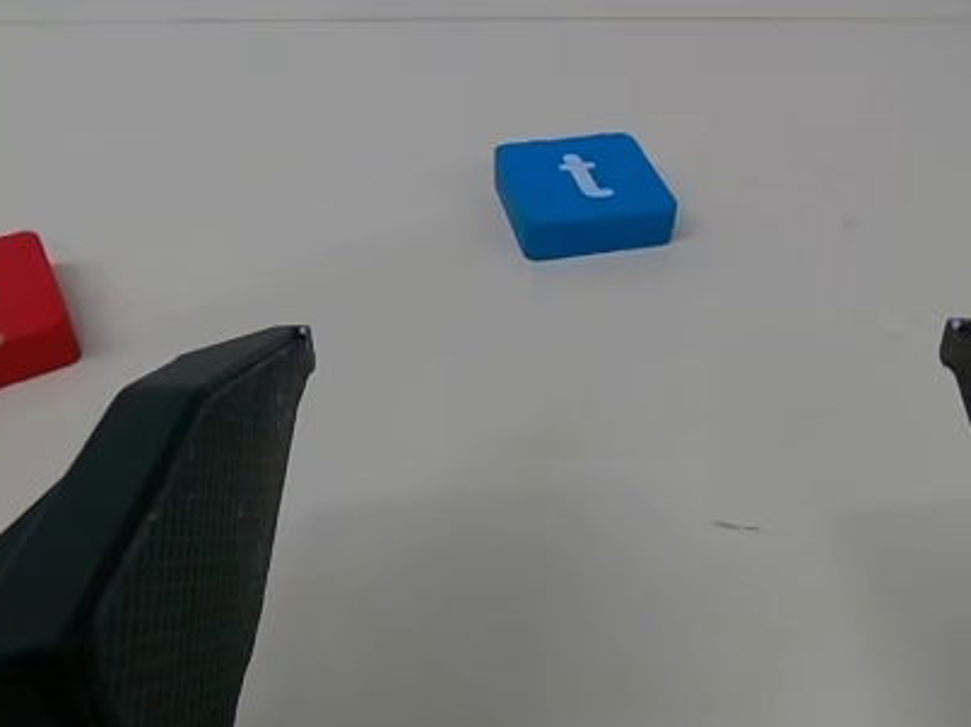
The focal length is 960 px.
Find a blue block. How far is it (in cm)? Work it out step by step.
Position in the image: (586, 193)
Edge pixels: (505, 204), (663, 184)
Apparent span = sqrt((663 - 505)**2 + (204 - 184)**2) = 159 px
Physical span ~ 3.5 cm
Distance = focal length * physical span / apparent span = 960 * 3.5 / 159 = 21.1 cm
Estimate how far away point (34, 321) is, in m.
0.162
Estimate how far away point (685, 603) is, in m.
0.129
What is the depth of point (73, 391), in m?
0.160
